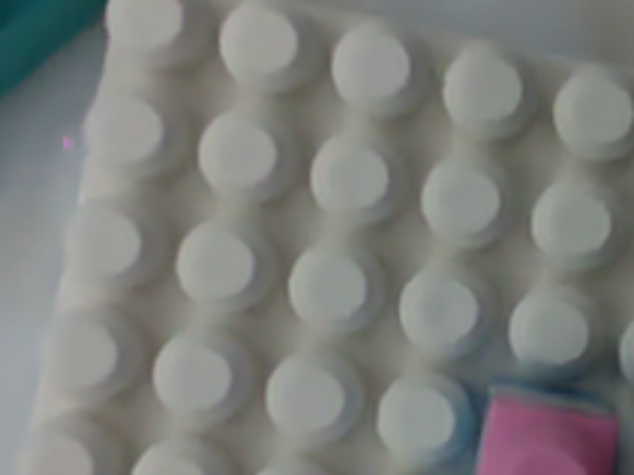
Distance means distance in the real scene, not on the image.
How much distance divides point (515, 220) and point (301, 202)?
0.201 ft

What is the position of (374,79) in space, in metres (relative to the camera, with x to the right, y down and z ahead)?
(0.016, -0.044, 0.383)

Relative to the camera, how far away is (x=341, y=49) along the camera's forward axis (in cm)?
38.6

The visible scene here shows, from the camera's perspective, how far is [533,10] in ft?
1.373

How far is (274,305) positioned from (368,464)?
5.3 centimetres

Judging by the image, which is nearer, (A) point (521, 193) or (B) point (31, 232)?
(A) point (521, 193)

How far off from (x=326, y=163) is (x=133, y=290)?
0.215ft

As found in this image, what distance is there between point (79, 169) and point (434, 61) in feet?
0.389

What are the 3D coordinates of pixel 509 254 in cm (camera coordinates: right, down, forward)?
(5.5, 0.5, 38.3)

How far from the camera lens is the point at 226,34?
0.390 metres

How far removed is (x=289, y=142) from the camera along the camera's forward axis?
0.389m

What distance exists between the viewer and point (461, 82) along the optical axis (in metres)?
0.381

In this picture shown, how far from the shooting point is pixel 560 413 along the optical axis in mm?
313

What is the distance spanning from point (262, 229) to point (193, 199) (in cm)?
2.1

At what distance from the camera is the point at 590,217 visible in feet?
1.225

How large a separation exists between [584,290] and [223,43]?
0.405ft

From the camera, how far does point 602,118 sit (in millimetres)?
374

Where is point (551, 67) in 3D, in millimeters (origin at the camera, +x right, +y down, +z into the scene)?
(67, -49, 384)

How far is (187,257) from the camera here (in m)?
0.389
